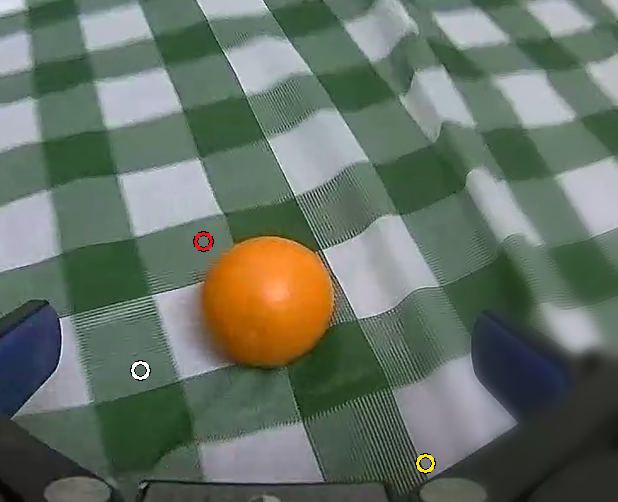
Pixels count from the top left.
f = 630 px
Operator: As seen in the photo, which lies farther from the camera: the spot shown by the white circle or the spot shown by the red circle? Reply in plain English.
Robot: That's the spot shown by the red circle.
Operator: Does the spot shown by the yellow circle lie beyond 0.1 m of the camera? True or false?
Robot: True.
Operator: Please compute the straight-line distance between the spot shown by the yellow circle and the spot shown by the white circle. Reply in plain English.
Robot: Around 0.091 m, point to point.
